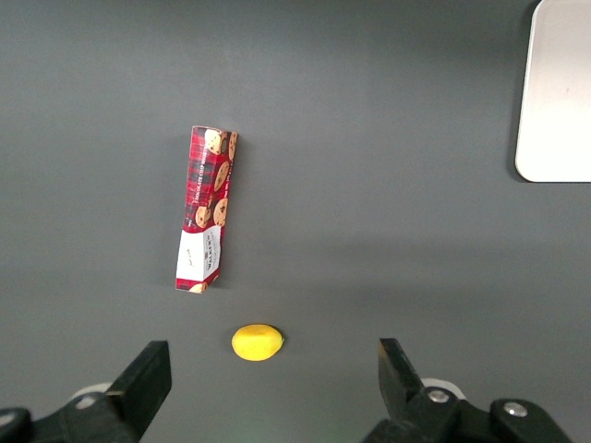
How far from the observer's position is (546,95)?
51.9 centimetres

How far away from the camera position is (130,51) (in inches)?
19.79

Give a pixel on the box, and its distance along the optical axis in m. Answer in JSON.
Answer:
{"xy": [207, 208], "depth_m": 0.484}

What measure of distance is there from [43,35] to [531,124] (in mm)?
709

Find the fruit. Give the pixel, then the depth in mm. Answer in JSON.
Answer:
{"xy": [257, 342], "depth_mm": 557}

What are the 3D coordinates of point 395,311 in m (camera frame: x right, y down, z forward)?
(0.161, 0.141, 0.591)

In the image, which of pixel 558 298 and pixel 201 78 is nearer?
pixel 201 78

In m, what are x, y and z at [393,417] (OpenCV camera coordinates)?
(0.026, 0.052, 0.097)

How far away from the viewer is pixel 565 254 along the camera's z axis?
574mm

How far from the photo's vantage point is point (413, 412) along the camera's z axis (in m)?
0.091

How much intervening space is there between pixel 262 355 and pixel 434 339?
289mm

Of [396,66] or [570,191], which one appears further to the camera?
[570,191]

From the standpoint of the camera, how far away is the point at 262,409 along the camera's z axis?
62.7 cm

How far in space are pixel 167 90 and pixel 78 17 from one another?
150 mm

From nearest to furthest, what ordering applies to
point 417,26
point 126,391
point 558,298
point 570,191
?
point 126,391
point 417,26
point 570,191
point 558,298

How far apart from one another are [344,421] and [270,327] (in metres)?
0.230

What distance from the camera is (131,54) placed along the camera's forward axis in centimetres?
50.4

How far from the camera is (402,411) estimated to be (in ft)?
0.339

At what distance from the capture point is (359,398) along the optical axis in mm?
626
